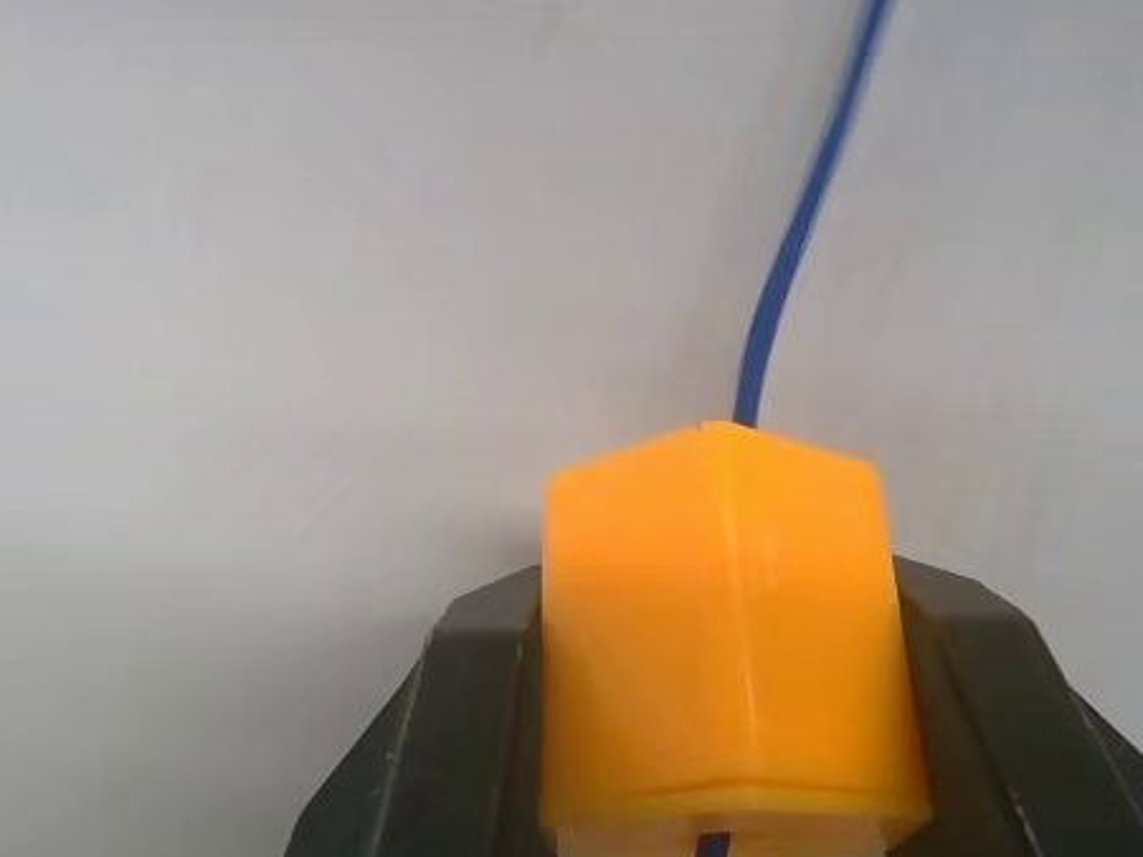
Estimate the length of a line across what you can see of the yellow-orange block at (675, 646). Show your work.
Physical size ≈ 2.9 cm
Opposite edges: (543, 646), (903, 646)
Apparent size = 903 - 543 = 360 px
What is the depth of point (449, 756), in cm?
6.6
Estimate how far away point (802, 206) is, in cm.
12.2
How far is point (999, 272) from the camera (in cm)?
12.1
